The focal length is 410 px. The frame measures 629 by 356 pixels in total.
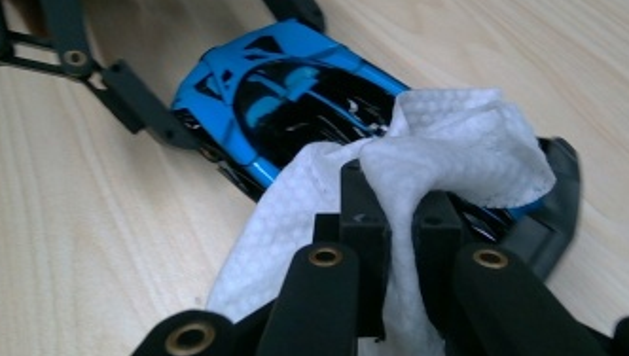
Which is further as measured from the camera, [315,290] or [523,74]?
[523,74]

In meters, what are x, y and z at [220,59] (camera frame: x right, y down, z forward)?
(-0.038, -0.048, 0.167)

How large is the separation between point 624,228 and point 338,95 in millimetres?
109

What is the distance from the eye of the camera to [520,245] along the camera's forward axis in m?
0.094

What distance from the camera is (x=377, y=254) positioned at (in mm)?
74

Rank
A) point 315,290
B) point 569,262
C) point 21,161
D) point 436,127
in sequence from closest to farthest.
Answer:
point 315,290 < point 436,127 < point 569,262 < point 21,161

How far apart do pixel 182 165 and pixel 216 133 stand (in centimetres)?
3.1

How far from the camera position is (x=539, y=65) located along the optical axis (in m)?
0.174

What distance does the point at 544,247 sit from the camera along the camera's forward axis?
9.4 centimetres

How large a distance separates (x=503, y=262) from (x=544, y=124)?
11.6cm

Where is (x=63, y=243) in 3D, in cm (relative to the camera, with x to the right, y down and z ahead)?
(-9.2, 2.4, 15.8)

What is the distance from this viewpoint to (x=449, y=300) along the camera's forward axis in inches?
2.68

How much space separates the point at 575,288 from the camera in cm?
12.6

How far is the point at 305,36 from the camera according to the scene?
0.166m

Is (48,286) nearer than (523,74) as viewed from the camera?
Yes

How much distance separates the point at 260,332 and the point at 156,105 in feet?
0.348

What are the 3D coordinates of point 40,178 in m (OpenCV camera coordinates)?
(-0.111, 0.000, 0.175)

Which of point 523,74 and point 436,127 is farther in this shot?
point 523,74

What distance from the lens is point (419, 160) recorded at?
8.5cm

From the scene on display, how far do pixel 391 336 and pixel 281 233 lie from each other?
3.3 cm

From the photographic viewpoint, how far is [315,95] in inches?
5.88

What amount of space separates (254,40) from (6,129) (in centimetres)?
11.9

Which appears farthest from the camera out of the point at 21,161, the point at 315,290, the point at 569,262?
the point at 21,161
